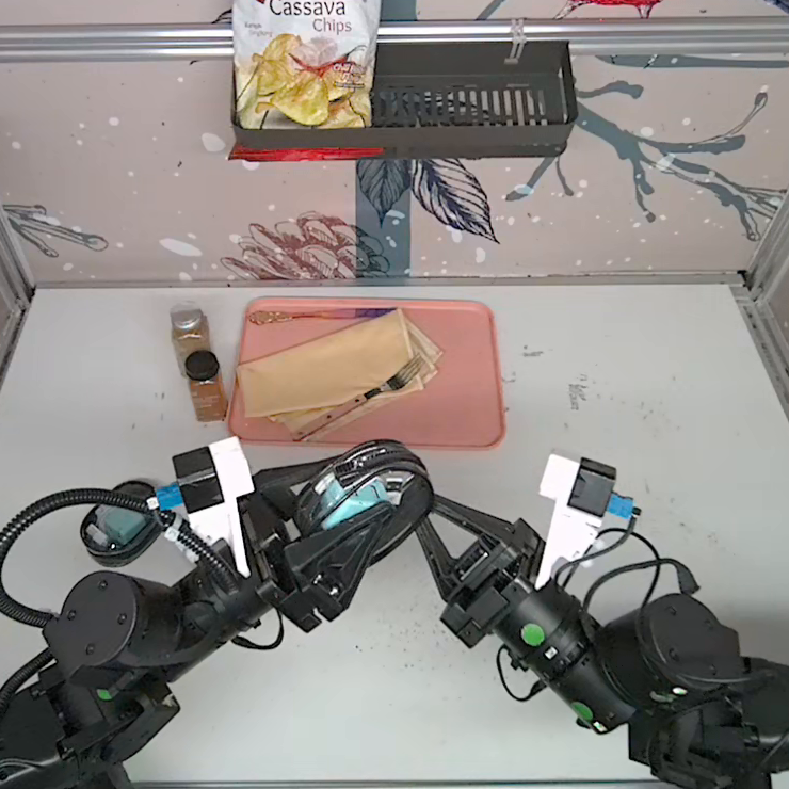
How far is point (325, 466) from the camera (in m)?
0.58
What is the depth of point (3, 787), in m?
0.49
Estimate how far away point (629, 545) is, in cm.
51.7
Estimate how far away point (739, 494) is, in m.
0.99
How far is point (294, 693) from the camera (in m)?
0.84
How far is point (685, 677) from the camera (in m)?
0.45
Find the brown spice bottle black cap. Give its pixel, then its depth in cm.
(207, 387), 101.0 cm
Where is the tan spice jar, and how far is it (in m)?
(191, 333), 1.056 m
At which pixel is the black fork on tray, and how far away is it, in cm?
(404, 374), 109.6 cm
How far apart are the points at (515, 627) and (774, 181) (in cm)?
90.3
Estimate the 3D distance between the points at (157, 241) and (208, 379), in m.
0.32
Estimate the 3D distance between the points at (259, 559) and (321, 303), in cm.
73.6
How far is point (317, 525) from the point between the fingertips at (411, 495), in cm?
8.1
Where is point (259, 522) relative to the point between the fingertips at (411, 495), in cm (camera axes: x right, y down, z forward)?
-10.9, 1.6, -2.2
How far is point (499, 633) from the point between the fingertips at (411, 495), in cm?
11.3
